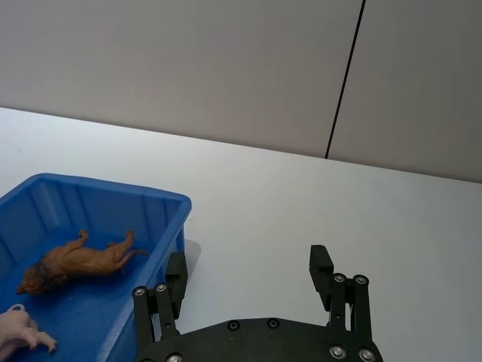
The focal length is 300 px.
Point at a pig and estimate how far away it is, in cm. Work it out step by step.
Position in the image: (19, 331)
Opposite edges: (18, 303), (27, 346)
Span in the image = √((27 − 18)² + (346 − 303)²) = 44 px
Real span ≈ 3.5 cm
Depth = focal length × real span / span in the image = 300 × 3.5 / 44 = 23.9 cm
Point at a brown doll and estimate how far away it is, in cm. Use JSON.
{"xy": [69, 262], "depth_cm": 27.4}
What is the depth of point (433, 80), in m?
0.417
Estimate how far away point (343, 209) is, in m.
0.408
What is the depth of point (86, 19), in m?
0.481
